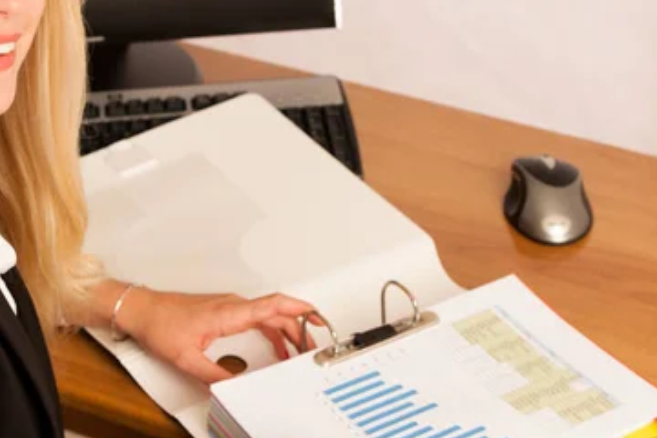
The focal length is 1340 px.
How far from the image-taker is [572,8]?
208cm

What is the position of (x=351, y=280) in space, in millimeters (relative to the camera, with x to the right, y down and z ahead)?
(20, 55, 1204)

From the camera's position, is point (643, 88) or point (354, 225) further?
point (643, 88)

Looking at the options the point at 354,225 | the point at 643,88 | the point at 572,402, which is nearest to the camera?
the point at 572,402

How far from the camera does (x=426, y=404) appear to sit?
1023 mm

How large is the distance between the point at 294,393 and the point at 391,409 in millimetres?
77

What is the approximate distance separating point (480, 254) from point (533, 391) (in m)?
0.26

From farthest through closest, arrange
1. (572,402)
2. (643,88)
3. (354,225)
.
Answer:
(643,88) > (354,225) > (572,402)

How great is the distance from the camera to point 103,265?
4.07 ft

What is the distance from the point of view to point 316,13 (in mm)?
1445

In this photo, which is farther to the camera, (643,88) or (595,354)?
(643,88)

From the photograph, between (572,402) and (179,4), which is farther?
(179,4)

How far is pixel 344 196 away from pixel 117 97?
305 millimetres

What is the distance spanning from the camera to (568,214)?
4.26 ft

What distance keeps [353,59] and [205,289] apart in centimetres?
114

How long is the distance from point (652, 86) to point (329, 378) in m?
1.20

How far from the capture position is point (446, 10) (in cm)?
217

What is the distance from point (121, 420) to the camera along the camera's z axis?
1109 millimetres

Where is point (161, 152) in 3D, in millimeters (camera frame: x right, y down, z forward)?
(-170, -68, 1356)

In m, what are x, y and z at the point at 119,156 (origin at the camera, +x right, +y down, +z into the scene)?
(-0.21, -0.06, 1.35)

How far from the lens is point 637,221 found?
134 centimetres

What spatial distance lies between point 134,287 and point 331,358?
22 cm

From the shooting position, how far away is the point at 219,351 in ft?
3.79
